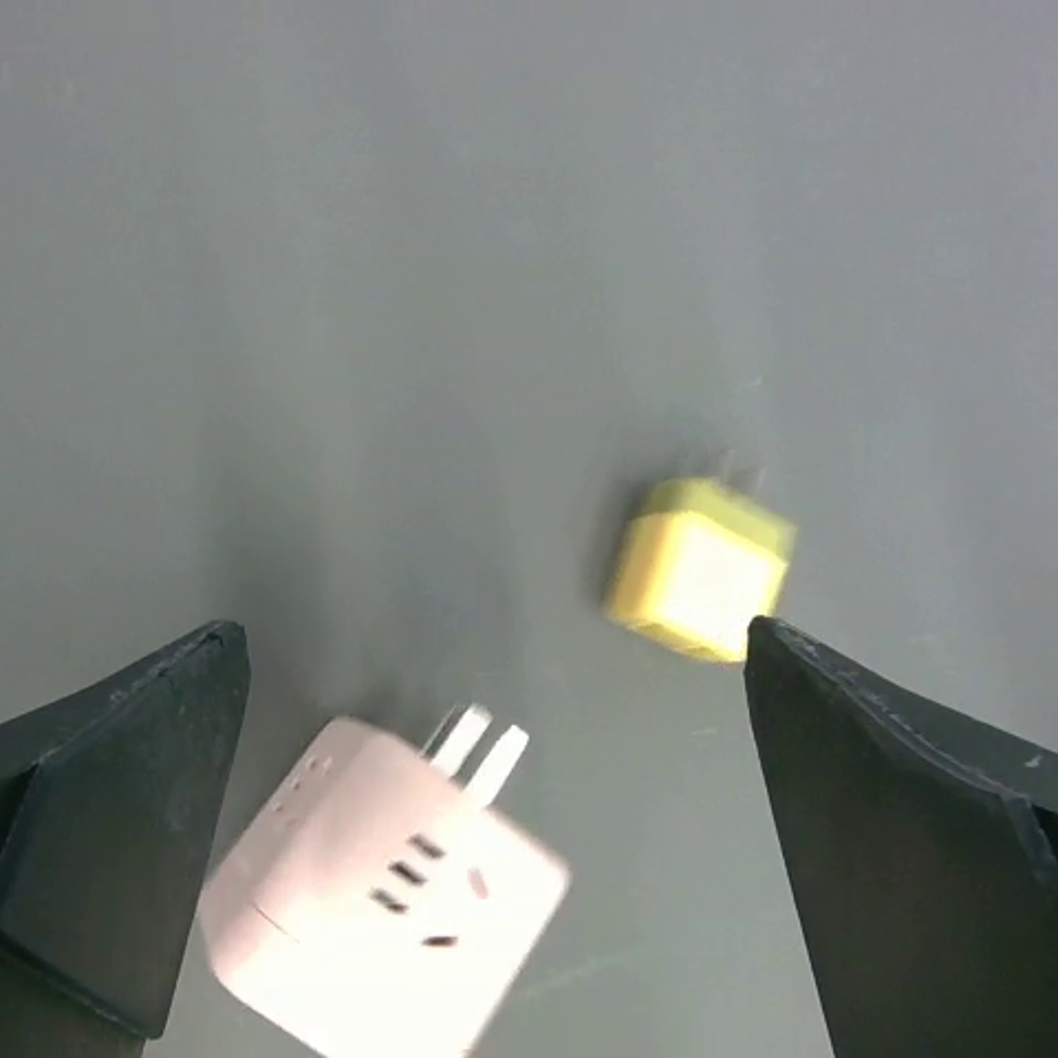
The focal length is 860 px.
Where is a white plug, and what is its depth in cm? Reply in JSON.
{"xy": [380, 904], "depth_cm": 17.7}
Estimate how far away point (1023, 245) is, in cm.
37.5
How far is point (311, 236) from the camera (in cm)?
25.1
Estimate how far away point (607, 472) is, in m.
0.279
